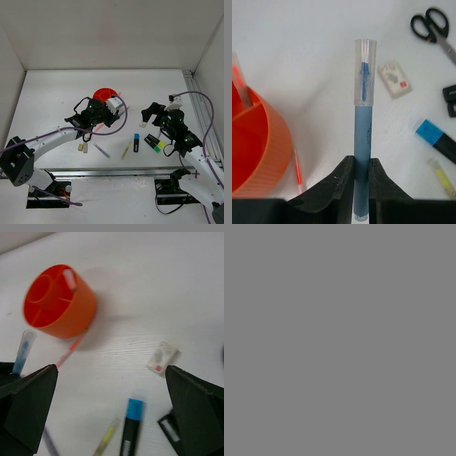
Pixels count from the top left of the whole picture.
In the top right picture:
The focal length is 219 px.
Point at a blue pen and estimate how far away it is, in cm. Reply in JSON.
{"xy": [362, 122], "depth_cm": 13.3}
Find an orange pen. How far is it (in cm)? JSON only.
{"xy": [236, 77], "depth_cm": 22.7}
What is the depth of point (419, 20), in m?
0.38
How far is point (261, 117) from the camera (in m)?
0.26
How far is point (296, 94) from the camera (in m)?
0.35
